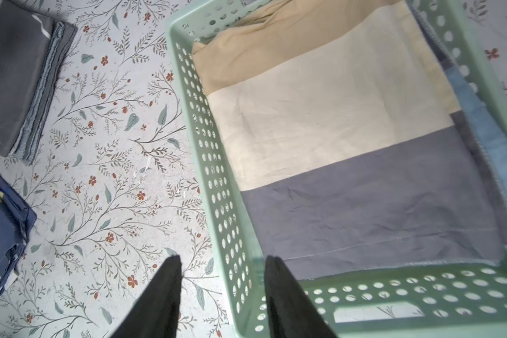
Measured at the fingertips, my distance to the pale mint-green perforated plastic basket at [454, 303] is 221 millimetres.
